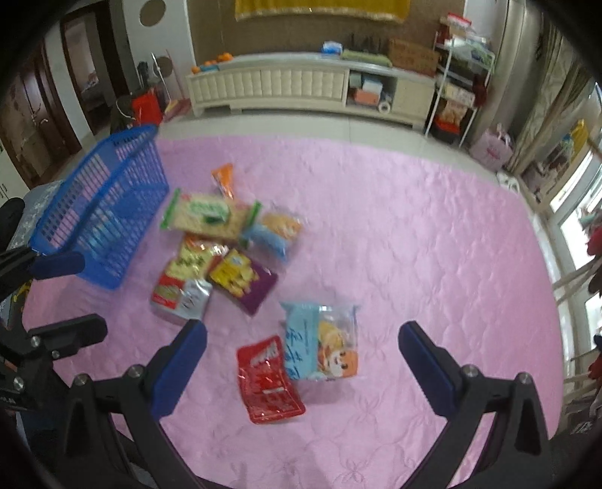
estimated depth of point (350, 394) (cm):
19
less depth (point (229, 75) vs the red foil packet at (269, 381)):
red foil packet at (269, 381)
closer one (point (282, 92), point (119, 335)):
point (119, 335)
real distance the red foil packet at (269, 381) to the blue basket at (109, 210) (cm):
28
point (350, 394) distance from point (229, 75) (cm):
169
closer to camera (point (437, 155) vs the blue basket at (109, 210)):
blue basket at (109, 210)
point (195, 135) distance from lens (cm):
125
